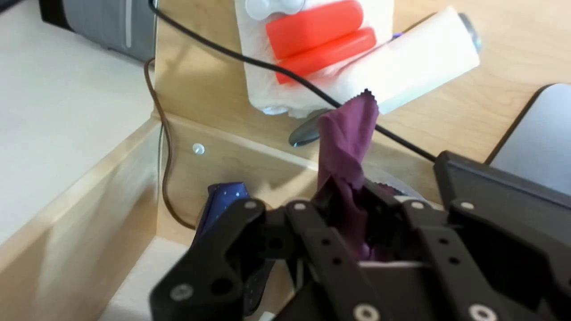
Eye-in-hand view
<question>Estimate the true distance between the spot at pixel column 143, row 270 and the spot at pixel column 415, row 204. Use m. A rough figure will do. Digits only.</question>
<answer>0.54</answer>
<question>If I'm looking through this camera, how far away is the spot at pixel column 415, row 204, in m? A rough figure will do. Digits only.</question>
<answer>0.13</answer>
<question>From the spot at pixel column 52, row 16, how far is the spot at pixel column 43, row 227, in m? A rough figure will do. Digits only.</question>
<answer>1.14</answer>
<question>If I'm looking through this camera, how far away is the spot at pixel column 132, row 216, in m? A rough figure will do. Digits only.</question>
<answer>0.47</answer>
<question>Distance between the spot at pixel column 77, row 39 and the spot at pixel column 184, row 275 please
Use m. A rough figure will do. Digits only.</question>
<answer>1.31</answer>
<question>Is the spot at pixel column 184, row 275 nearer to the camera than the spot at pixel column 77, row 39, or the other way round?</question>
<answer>spot at pixel column 184, row 275</answer>
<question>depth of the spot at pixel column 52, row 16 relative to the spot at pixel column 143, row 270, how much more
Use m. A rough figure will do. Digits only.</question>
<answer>0.55</answer>
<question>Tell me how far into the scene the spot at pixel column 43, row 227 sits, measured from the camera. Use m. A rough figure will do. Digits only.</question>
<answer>0.29</answer>
